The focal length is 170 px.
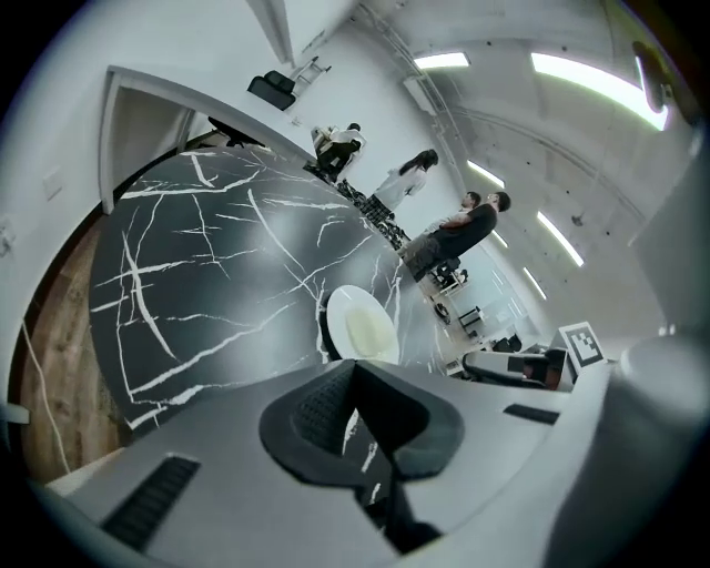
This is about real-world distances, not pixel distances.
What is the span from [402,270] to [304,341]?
1.707 ft

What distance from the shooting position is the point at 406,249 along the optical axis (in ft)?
7.970

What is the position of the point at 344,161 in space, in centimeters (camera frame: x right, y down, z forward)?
(-16.1, -201.9, 242.7)

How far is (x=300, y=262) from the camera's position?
0.242m

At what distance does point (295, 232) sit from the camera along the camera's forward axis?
27.5 cm

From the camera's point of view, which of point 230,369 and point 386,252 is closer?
point 230,369

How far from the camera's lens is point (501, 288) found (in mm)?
4891

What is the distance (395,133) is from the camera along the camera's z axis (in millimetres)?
3217

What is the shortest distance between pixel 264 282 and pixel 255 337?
67 millimetres

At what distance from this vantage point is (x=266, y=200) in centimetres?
26.5

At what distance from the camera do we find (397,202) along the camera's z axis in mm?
1990

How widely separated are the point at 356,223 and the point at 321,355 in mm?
466

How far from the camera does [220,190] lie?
195 mm

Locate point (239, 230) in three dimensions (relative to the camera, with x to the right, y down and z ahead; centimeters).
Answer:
(-15.1, -6.9, 18.9)

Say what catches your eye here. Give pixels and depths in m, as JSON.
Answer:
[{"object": "plate", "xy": [361, 325], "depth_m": 0.255}]

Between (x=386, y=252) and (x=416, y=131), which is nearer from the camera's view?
(x=386, y=252)

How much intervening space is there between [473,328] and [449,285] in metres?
1.889

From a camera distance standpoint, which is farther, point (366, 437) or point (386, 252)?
point (386, 252)
